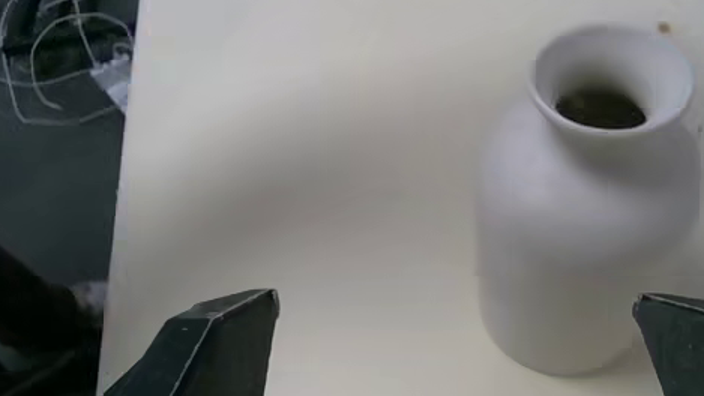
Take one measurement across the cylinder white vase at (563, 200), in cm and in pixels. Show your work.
True size ≈ 7.6 cm
Edges: (478, 200), (698, 200)
Apparent size = 698 − 478 = 220 px
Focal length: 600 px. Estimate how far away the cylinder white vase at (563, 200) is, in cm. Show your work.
Distance from the camera = focal length × true size ÷ apparent size = 600 × 7.6 ÷ 220 = 20.7 cm
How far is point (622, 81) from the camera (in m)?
0.193
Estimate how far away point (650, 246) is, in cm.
19.5
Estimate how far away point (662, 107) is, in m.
0.183
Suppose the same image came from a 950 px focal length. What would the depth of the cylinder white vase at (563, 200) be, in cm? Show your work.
Distance from the camera = focal length × true size ÷ apparent size = 950 × 7.6 ÷ 220 = 32.8 cm
